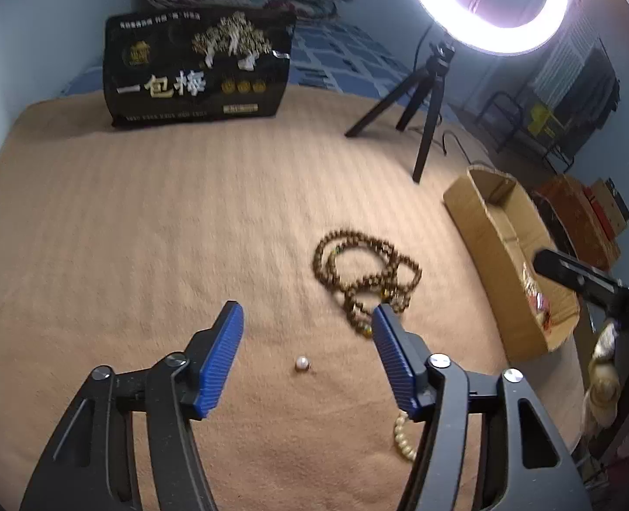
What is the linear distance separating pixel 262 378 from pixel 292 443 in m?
0.056

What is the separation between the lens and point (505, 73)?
4.384 ft

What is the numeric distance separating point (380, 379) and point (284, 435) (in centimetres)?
9.0

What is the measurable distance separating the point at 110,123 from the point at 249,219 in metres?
0.252

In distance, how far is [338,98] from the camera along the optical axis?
0.409 metres

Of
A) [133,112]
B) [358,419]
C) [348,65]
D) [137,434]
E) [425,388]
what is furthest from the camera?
[348,65]

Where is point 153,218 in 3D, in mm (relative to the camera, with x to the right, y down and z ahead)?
(-148, -32, 213)

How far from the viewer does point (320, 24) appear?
728 millimetres

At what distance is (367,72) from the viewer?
1.924 ft

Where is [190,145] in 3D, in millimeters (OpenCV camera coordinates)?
(-144, -126, 267)

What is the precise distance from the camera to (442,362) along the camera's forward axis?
7.5 cm

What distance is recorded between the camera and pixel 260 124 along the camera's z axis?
1.051 ft

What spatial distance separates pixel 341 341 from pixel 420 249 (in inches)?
5.71

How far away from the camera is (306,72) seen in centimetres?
47.6

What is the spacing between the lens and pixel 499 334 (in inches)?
10.26

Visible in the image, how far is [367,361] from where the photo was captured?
207 millimetres

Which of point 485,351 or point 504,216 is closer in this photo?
point 485,351

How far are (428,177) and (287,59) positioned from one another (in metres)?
0.266

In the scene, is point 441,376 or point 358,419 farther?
point 358,419

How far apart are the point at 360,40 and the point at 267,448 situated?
1239mm

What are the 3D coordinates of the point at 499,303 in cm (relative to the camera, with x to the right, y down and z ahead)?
(22.1, 6.1, 26.2)

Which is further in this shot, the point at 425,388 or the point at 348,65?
the point at 348,65

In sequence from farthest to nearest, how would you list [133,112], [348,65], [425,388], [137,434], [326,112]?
[348,65] > [326,112] > [133,112] > [137,434] > [425,388]
